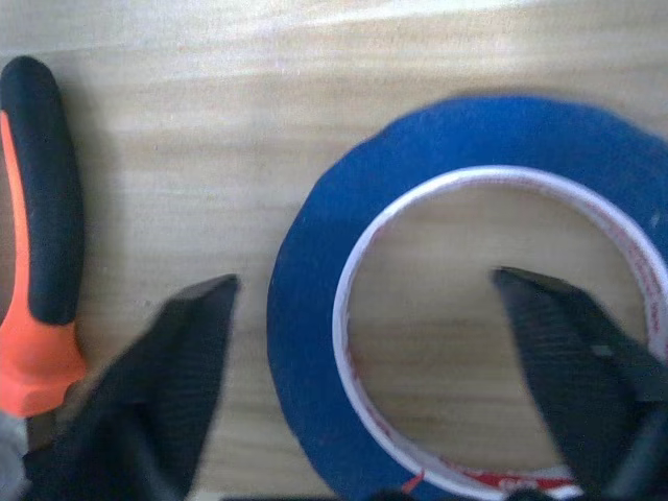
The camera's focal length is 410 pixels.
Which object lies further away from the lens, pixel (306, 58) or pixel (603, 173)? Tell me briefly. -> The farther one is pixel (306, 58).
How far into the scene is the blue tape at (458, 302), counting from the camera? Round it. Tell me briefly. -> About 11 centimeters from the camera.
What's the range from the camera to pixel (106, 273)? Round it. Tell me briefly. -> Looks like 13 centimeters.
